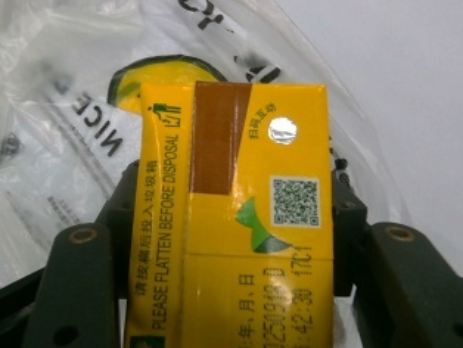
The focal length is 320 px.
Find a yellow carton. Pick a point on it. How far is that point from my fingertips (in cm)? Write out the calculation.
Where the fingertips would meet: pixel (229, 189), depth ≈ 11.2 cm
Yellow carton: pixel (238, 280), depth ≈ 7.0 cm
Forward = object depth - fingertip depth = 7.0 - 11.2 = -4.2 cm
Right of the fingertips ≈ -0.1 cm
Down from the fingertips ≈ 1.8 cm
Distance = √(forward² + right² + down²) = √((-4.2)² + (-0.1)² + 1.8²) = 4.6 cm
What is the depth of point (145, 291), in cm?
7.2
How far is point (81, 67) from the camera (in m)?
0.219
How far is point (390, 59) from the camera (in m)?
0.221
